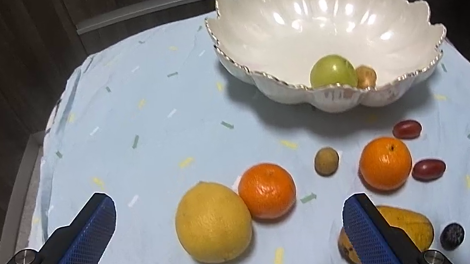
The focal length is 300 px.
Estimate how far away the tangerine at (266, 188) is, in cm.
23.2
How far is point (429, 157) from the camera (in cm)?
23.6
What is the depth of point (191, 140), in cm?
29.8
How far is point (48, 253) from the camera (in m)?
0.07
